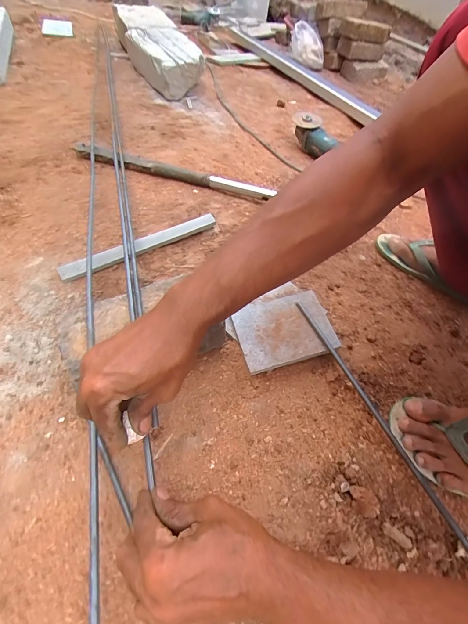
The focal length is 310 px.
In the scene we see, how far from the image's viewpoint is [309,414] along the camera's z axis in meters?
0.447

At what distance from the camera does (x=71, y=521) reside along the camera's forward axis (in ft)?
1.149

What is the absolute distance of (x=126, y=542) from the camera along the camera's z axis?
0.264 meters

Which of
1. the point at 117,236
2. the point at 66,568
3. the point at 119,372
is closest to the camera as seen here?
the point at 119,372

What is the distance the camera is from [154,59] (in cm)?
99.5

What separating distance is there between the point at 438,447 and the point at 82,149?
897 millimetres

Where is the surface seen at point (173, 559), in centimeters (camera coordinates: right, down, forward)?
(-4.3, 17.8, 22.9)

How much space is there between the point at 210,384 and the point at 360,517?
255 mm

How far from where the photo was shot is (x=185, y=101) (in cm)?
100.5

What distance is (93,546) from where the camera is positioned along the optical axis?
284 mm

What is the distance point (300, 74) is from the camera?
1.327m

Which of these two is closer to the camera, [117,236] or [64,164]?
[117,236]

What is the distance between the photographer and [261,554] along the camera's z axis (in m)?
0.241

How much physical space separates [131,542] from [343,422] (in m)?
0.302

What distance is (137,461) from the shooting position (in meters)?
0.390

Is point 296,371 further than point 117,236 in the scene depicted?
No

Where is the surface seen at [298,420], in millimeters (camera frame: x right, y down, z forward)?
(94, 155, 442)

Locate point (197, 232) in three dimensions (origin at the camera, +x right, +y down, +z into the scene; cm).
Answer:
(-7.2, -16.3, 62.9)

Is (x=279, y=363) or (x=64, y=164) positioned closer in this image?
(x=279, y=363)

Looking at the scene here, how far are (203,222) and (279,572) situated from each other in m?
0.548

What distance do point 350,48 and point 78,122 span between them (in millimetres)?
1185

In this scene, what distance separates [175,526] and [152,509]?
25 mm

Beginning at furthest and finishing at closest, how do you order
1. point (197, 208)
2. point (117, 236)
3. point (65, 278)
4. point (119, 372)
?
point (197, 208) > point (117, 236) > point (65, 278) > point (119, 372)
